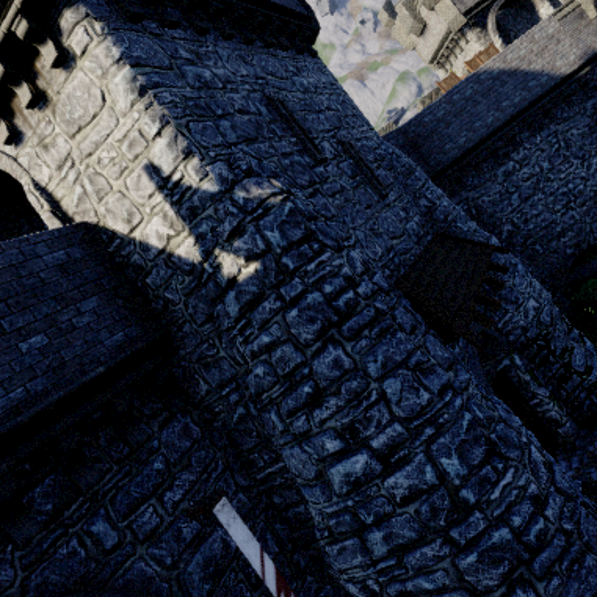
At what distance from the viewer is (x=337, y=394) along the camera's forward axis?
7.67 m

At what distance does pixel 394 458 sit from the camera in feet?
24.4

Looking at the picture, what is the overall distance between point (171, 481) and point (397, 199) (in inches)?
355

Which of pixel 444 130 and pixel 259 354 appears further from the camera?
pixel 444 130

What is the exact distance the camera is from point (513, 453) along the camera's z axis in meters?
7.62

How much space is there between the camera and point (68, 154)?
8847mm

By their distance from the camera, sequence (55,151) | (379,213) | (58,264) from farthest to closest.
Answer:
(379,213) > (55,151) > (58,264)

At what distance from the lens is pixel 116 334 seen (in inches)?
333

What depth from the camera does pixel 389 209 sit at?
41.7 feet

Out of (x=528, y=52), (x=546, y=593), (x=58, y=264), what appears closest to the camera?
(x=546, y=593)

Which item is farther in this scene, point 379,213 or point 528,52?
point 528,52

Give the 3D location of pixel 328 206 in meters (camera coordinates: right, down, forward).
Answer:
(0.62, -1.93, 10.15)

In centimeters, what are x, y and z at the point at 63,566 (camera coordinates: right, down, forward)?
(-301, 341, 679)

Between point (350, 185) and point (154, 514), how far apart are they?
306 inches

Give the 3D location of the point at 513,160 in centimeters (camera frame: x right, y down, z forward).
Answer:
(950, -614, 2165)

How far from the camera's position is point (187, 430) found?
913 centimetres

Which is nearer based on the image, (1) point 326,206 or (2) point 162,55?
(2) point 162,55

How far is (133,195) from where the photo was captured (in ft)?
28.0

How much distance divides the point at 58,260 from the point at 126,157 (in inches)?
81.0

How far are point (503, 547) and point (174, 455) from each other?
5.19 m

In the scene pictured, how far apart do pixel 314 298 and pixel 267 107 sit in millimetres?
5162

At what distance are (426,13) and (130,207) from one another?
985 inches

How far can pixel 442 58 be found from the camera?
1136 inches
